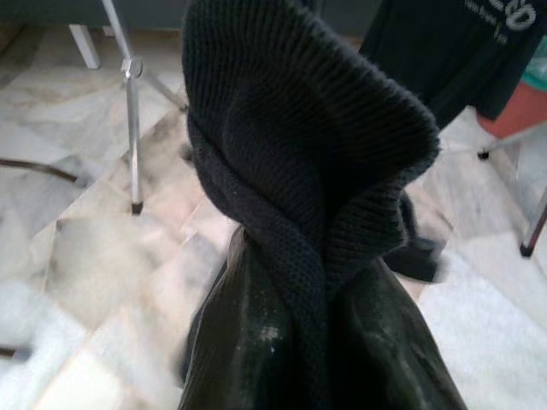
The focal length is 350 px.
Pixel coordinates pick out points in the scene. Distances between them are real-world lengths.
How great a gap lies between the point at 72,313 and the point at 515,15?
102.9 centimetres

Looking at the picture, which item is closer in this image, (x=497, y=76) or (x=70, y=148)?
(x=497, y=76)

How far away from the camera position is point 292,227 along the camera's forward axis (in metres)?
0.06

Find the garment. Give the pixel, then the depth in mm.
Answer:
(308,196), 63 mm

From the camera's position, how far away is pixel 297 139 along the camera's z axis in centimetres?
6.4

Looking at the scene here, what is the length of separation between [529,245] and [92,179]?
1.20 meters

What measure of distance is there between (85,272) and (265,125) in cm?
89.0

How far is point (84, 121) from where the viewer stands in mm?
1102

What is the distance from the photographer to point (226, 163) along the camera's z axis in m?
0.07

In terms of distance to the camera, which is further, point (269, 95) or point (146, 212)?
point (146, 212)

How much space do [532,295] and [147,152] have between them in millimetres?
1113

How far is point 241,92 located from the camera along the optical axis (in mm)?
65

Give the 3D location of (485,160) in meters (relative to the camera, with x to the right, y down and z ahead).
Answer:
(0.671, -0.139, 1.122)

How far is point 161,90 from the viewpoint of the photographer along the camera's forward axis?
0.97 metres

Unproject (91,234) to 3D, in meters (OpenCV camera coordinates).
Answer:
(-0.473, 0.079, 0.866)

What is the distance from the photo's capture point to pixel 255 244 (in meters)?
0.06

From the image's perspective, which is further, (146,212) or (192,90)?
(146,212)

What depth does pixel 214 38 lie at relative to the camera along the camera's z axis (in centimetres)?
6.0
